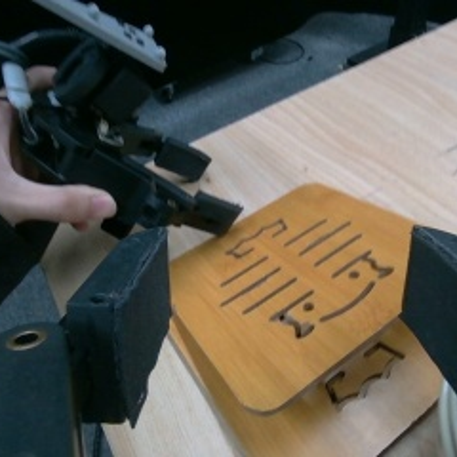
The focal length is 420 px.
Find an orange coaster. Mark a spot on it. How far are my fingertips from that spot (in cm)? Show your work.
Where the fingertips would meet: pixel (284, 252), depth ≈ 11.2 cm
Orange coaster: pixel (288, 288), depth ≈ 22.5 cm
Ahead = object depth − fingertip depth = 22.5 − 11.2 = 11.3 cm
Right of the fingertips ≈ 1.1 cm
Down from the fingertips ≈ 2.6 cm
Straight-line distance = √(ahead² + right² + down²) = √(11.3² + 1.1² + 2.6²) = 11.6 cm
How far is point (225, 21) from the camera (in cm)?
142.7
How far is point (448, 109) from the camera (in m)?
0.366
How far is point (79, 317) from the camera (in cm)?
6.7
